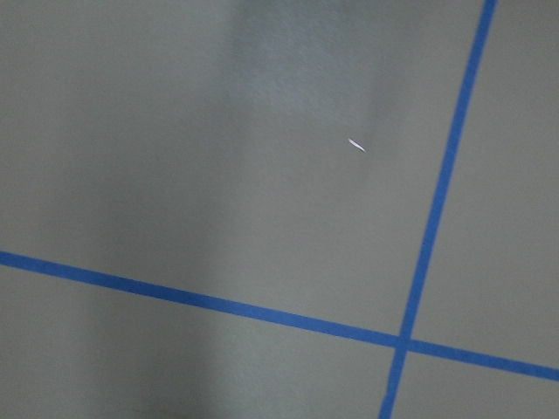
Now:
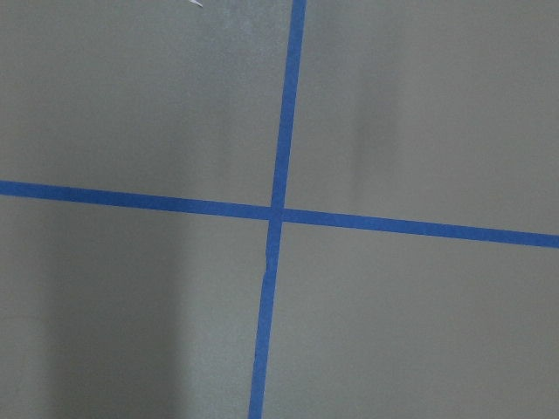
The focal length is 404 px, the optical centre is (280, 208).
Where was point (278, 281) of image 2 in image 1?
[396, 406]
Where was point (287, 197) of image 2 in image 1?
[415, 330]
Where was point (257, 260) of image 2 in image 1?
[380, 384]
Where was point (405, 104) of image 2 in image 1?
[532, 256]
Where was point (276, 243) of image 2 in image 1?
[400, 370]
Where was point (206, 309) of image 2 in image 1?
out of view
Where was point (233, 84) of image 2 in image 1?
[381, 222]
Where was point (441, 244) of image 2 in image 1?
[547, 388]
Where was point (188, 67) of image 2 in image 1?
[343, 203]
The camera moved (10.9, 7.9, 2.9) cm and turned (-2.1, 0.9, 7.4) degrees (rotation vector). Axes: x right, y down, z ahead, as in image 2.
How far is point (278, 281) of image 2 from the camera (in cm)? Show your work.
Same point in image 1: (396, 406)
Lens distortion: small
Corrected for the turn = (396, 406) rotated by (2.1, -0.9, -7.4) degrees = (410, 371)
Parallax in x = 410 - 278 = 132 px
Pixels from centre = 410 - 280 = 130 px
Depth = (focal length * move right - pixels from centre * move ahead) / parallax = (404 * 10.9 - 130 * 2.9) / 132 = (4403.6 - 377) / 132 = 4026.6 / 132 = 30.5 cm
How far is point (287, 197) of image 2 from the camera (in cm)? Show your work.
Same point in image 1: (415, 330)
Lens distortion: small
Corrected for the turn = (415, 330) rotated by (2.1, -0.9, -7.4) degrees = (420, 296)
Parallax in x = 420 - 287 = 133 px
Pixels from centre = 420 - 280 = 140 px
Depth = (focal length * move right - pixels from centre * move ahead) / parallax = (404 * 10.9 - 140 * 2.9) / 133 = (4403.6 - 406) / 133 = 3997.6 / 133 = 30.1 cm
